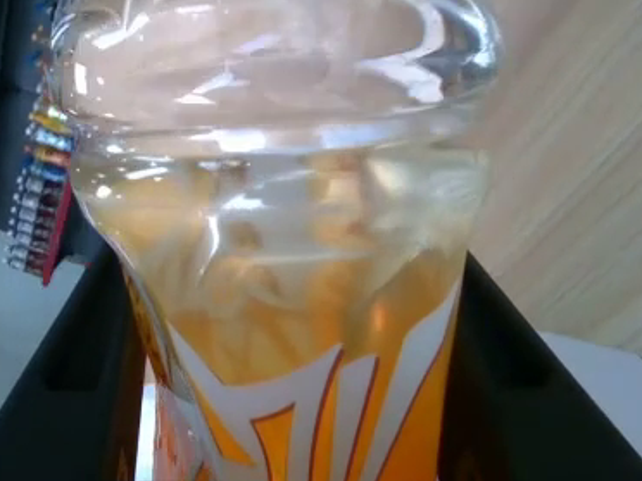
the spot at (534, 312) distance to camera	28.3 cm.
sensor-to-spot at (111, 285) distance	9.5 cm.
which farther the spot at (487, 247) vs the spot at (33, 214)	The spot at (33, 214).
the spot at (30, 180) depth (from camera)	192.4 cm.
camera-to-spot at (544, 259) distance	28.5 cm.
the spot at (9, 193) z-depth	202.0 cm.
